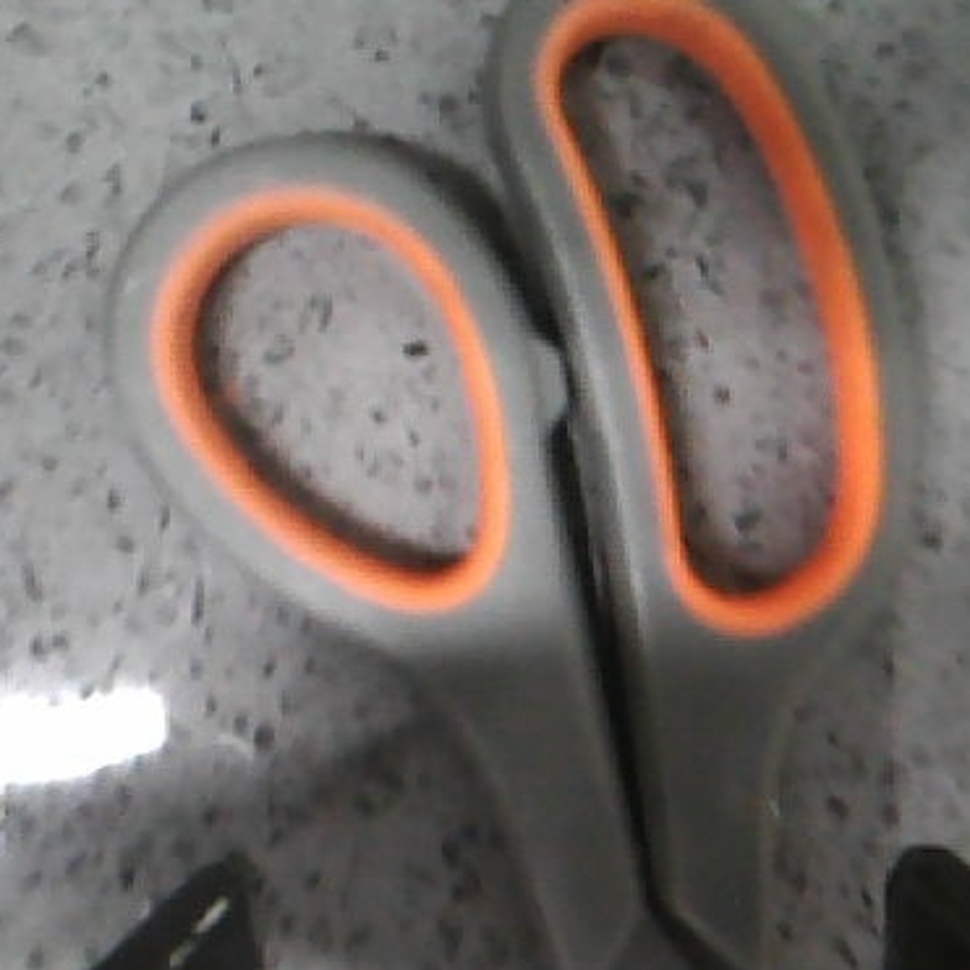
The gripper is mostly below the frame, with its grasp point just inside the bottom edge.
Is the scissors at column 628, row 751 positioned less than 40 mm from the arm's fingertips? yes
